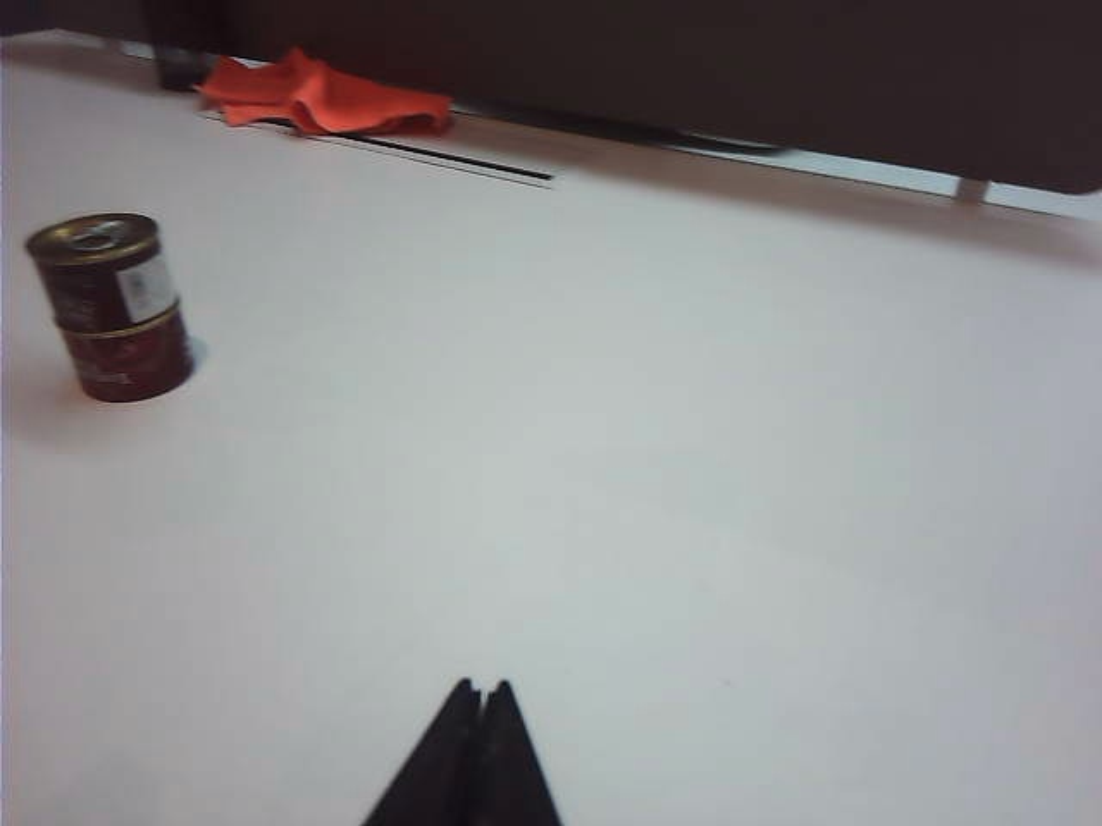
the stacked cans at pixel (112, 308) size along longest axis: 3.4 in
